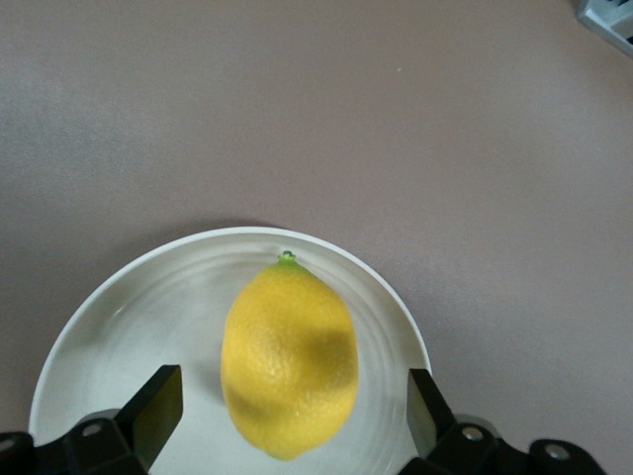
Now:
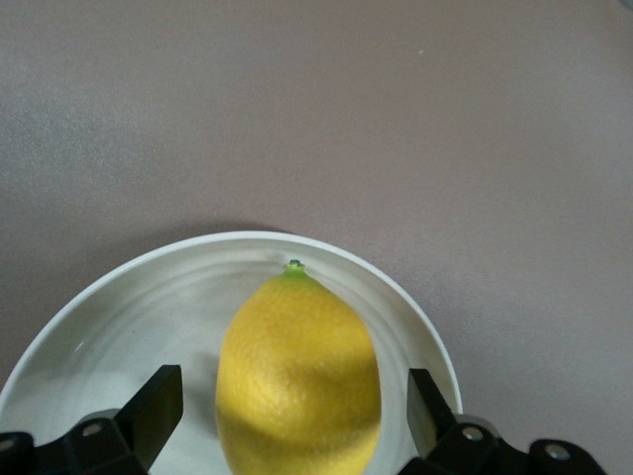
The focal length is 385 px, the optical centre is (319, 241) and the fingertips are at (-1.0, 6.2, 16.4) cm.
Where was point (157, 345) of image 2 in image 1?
[171, 324]
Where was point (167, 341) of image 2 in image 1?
[179, 321]
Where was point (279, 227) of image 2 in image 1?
[275, 223]
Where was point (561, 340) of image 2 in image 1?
[526, 324]
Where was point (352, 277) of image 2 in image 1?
[338, 267]
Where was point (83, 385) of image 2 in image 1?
[109, 357]
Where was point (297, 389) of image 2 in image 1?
[286, 353]
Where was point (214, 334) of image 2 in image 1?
[220, 315]
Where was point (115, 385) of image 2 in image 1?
[135, 358]
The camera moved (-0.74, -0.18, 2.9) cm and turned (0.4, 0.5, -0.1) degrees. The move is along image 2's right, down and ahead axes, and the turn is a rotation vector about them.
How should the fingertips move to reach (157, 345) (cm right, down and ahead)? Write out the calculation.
In image 1: (171, 324)
Lens distortion: small
With the camera's turn undone = (171, 324) rotated by (-0.4, -0.5, 0.1) degrees = (167, 327)
Disparity in y = 327 - 345 = -18 px
Pixels from centre = 327 - 241 = 86 px
Depth = (focal length * move down - pixels from centre * move ahead) / disparity = (385 * (-0.18) - 86 * 2.9) / (-18) = (-69.3 - 249.4) / (-18) = -318.7 / (-18) = 17.7 cm
Right of the camera = (x - centre x) * depth / focal length = (157 - 319) * 17.7 / 385 = -7.4 cm
Down from the camera = (y - centre y) * depth / focal length = (345 - 241) * 17.7 / 385 = 4.8 cm
From the fingertips = (right, down, depth) - fingertips = (-7.4, 4.8, 17.7) - (-1.0, 6.2, 16.4) = (-6.4, -1.4, 1.3) cm
Between the fingers? no
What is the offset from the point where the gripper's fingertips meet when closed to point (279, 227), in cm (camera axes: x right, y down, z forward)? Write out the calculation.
In image 1: (275, 223)
Lens distortion: small
With the camera's turn undone = (275, 223) rotated by (-0.4, -0.5, 0.1) degrees = (272, 226)
Disparity in x = 272 - 279 = -7 px, too small to triangulate
Estimated depth ~ 18.5 cm
Right of the camera = (x - centre x) * depth / focal length = (279 - 319) * 18.5 / 385 = -1.9 cm
Down from the camera = (y - centre y) * depth / focal length = (227 - 241) * 18.5 / 385 = -0.7 cm
From the fingertips = (right, down, depth) - fingertips = (-1.9, -0.7, 18.5) - (-1.0, 6.2, 16.4) = (-0.9, -6.9, 2.1) cm
Between the fingers? no
